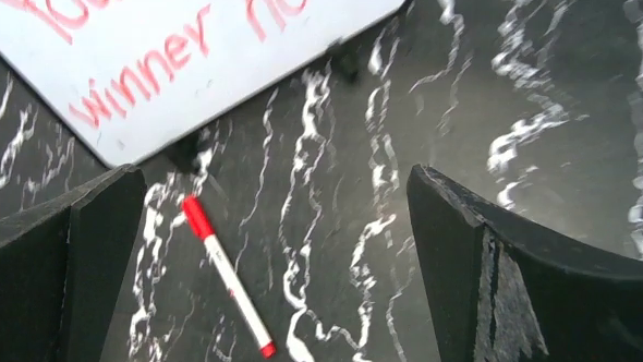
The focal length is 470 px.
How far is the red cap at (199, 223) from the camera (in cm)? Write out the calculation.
Real size: about 3.7 cm
Opposite edges: (187, 198), (206, 237)
Apparent size = sqrt((206 - 187)^2 + (237 - 198)^2) = 43 px
Depth = focal length * real size / apparent size = 470 * 3.7 / 43 = 40.4 cm
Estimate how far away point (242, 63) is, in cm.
37.5
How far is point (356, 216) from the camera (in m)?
0.357
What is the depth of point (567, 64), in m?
0.349
